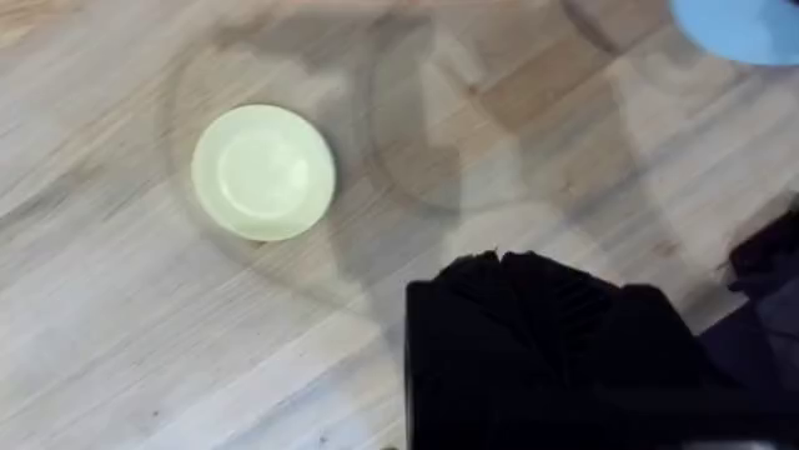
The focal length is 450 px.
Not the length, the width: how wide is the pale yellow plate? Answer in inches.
approx. 4.5 in
